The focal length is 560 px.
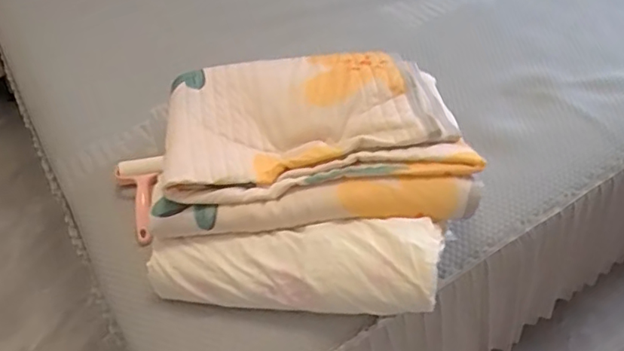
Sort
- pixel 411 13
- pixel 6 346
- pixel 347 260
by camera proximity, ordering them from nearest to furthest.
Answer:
1. pixel 347 260
2. pixel 411 13
3. pixel 6 346

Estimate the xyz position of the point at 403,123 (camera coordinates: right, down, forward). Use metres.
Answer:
(0.136, -0.077, 0.839)

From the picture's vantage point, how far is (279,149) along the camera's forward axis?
34.52 inches

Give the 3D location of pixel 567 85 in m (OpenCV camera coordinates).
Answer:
(0.490, -0.172, 1.079)

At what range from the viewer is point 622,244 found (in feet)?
3.807

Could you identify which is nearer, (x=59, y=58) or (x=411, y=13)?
(x=411, y=13)

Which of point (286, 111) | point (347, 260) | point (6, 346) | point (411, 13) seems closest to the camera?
point (347, 260)

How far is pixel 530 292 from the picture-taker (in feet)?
3.443

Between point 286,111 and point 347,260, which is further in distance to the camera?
point 286,111

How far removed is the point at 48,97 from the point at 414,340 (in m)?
1.211

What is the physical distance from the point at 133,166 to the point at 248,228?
0.288 meters

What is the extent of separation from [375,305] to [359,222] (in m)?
0.115

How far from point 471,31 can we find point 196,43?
0.710m

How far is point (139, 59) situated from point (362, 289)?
106.8 cm

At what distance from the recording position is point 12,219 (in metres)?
1.595

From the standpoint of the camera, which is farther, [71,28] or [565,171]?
[71,28]

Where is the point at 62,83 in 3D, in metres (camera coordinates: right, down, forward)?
(-0.684, -0.251, 1.547)

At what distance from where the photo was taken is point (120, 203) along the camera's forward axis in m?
0.987

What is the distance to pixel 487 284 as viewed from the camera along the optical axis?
940 millimetres

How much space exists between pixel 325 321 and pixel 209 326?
0.551ft

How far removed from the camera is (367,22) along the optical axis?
1.259m

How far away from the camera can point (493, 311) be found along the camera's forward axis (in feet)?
3.307

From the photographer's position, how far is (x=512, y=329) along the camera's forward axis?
1094mm
